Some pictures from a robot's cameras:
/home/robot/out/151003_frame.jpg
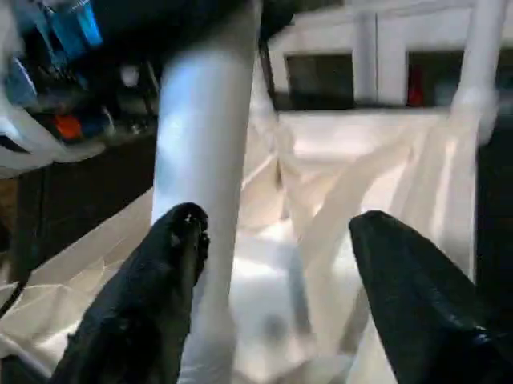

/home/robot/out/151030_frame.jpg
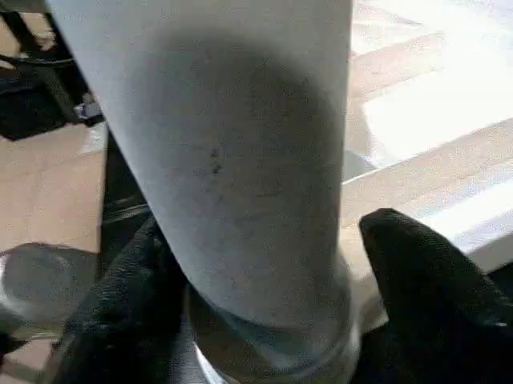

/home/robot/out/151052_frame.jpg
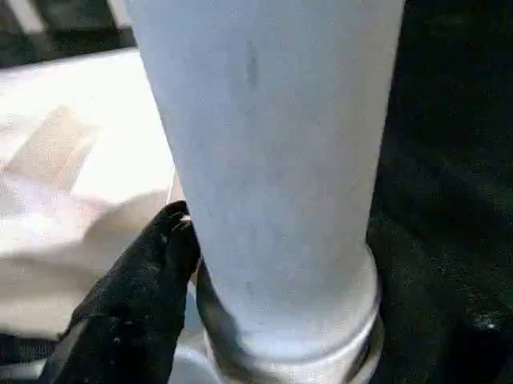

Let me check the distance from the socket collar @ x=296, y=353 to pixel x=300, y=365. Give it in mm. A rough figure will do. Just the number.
3

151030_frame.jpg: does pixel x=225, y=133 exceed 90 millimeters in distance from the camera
No

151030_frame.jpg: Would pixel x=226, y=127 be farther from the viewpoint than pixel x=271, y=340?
No

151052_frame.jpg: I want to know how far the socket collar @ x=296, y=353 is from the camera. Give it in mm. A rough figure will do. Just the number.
78

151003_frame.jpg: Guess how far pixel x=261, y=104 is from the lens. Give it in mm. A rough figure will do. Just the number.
562

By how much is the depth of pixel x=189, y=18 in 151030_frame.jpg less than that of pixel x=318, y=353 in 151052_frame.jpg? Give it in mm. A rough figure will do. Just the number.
36

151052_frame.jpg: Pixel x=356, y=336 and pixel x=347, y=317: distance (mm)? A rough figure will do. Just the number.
6

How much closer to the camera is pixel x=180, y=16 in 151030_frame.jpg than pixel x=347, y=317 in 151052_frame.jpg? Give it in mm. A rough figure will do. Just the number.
36

